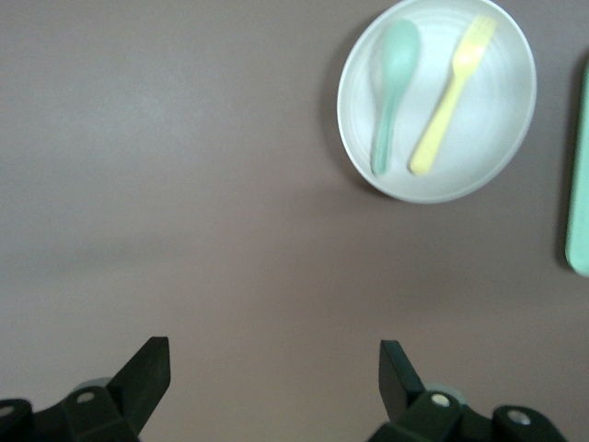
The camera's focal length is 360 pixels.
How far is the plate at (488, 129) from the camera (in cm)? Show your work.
True size: about 20.4 cm
Edges: (338, 101), (535, 101)
Size in pixels = 535 - 338 = 197 px
Distance from the camera = focal length * true size / size in pixels = 360 * 20.4 / 197 = 37.3 cm
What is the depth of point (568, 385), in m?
0.496
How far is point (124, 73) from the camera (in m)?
0.358
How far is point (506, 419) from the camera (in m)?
0.095
